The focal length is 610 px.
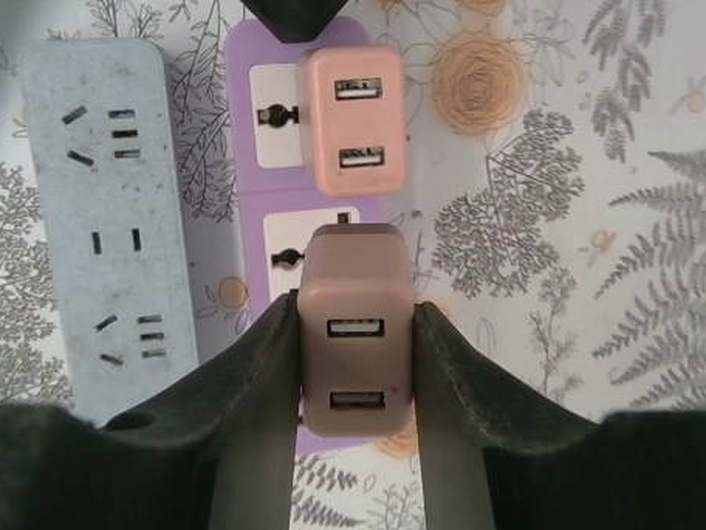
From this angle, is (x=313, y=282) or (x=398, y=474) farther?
(x=313, y=282)

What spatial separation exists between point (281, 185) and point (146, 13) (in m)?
0.079

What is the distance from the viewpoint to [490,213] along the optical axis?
25.8 centimetres

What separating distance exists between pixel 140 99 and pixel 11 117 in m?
0.055

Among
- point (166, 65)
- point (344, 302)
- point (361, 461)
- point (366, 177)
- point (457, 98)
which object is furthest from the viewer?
point (361, 461)

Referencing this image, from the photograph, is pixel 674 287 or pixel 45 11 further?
pixel 674 287

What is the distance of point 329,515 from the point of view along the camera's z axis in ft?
0.928

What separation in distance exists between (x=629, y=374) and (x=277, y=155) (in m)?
0.205

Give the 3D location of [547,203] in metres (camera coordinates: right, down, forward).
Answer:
(0.084, -0.027, 0.262)

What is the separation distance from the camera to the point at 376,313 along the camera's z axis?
13.4 centimetres

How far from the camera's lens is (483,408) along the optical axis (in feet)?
0.267

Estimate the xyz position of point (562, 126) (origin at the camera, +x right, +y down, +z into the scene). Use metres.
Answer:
(0.089, -0.059, 0.253)

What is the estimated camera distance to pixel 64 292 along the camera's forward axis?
0.206m

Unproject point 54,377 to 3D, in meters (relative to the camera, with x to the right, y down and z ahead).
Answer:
(-0.116, 0.044, 0.241)

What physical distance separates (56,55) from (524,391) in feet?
0.568

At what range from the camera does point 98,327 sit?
211mm

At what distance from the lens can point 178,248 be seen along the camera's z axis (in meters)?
0.209

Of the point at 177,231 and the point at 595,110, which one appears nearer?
the point at 177,231

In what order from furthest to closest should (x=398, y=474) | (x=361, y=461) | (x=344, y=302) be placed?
(x=361, y=461), (x=344, y=302), (x=398, y=474)

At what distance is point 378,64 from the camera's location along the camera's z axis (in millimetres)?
156

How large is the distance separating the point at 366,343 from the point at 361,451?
0.512 feet

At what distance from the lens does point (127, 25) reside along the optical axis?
0.211 meters

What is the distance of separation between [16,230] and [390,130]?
149mm
